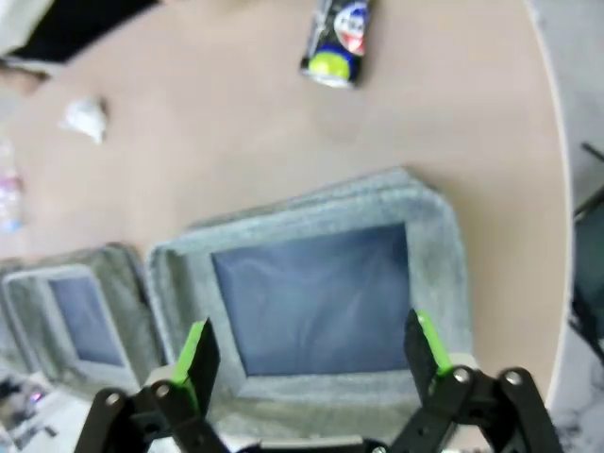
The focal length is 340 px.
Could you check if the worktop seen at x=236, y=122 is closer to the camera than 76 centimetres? yes
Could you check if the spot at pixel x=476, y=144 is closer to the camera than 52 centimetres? yes
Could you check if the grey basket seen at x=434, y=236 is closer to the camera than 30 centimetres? yes
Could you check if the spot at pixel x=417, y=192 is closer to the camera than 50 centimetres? yes
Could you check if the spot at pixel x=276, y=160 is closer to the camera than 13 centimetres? no
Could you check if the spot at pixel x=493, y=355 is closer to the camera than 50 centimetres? yes
